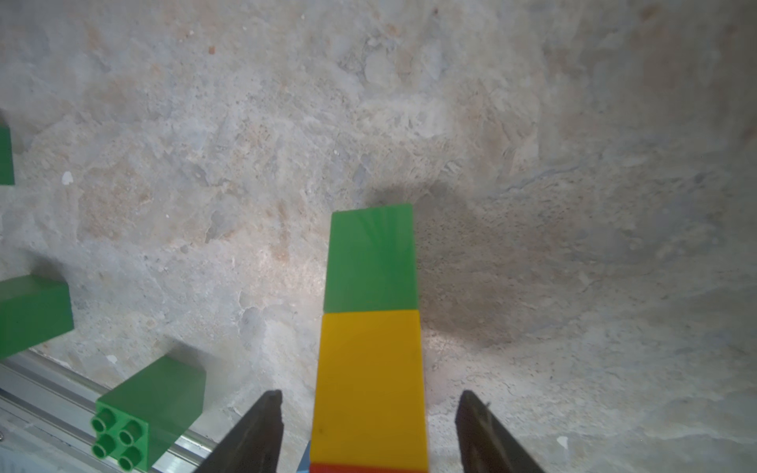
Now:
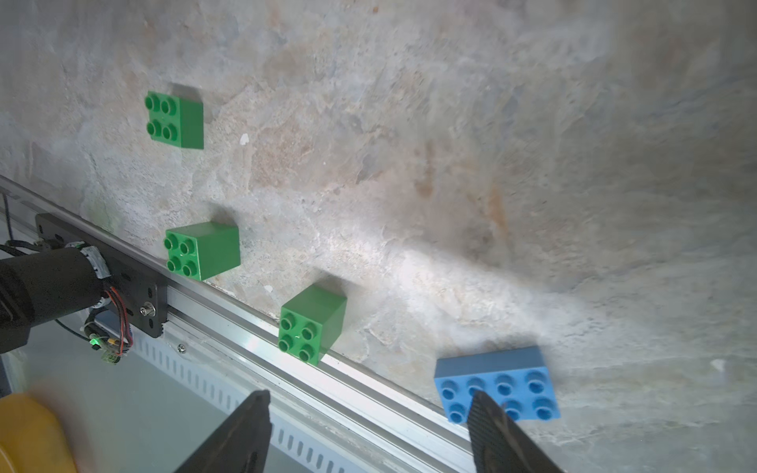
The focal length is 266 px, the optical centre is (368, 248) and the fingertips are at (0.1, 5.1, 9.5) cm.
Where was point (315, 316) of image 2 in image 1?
[141, 411]
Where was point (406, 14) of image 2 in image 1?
[246, 61]
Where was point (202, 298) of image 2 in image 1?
[26, 371]
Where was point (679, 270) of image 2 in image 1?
[523, 350]
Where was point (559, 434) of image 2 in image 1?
out of view
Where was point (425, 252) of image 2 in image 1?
[287, 323]
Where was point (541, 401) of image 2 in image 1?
out of view
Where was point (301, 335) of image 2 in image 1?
[119, 438]
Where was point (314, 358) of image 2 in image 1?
[143, 463]
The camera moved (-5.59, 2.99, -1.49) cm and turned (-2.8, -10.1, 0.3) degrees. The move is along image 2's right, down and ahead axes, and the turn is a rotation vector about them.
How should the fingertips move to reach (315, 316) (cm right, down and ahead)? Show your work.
Same point in image 1: (141, 411)
Lens distortion: small
Without the rotation = (141, 411) rotated by (2.8, 10.1, -0.3) degrees = (217, 377)
Shift in x = 217 - 315 = -98 px
Pixels from centre = 217 - 368 = -151 px
Depth = (focal length * move right - pixels from centre * move ahead) / shift = (266 * (-5.59) - (-151) * (-1.49)) / (-98) = (-1486.94 - 224.99) / (-98) = -1711.93 / (-98) = 17.5 cm
Right of the camera ≈ -3.5 cm
Down from the camera ≈ 4.2 cm
From the fingertips = (right, down, depth) - fingertips = (-3.5, 4.2, 17.5) - (0.1, 5.1, 9.5) = (-3.6, -0.9, 8.0) cm
If I closed now, would that point be between the fingertips? no
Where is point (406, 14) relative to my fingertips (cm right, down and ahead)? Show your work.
Same point in image 1: (246, 61)
Lens distortion: small
Without the rotation = (246, 61) rotated by (2.8, 10.1, -0.3) degrees = (295, 54)
Shift in x = 295 - 406 = -111 px
Pixels from centre = 295 - 368 = -73 px
Depth = (focal length * move right - pixels from centre * move ahead) / shift = (266 * (-5.59) - (-73) * (-1.49)) / (-111) = (-1486.94 - 108.77) / (-111) = -1595.71 / (-111) = 14.4 cm
Right of the camera ≈ 2.1 cm
Down from the camera ≈ -11.8 cm
From the fingertips = (right, down, depth) - fingertips = (2.1, -11.8, 14.4) - (0.1, 5.1, 9.5) = (2.0, -16.9, 4.9) cm
If I closed now, would that point be between the fingertips? no
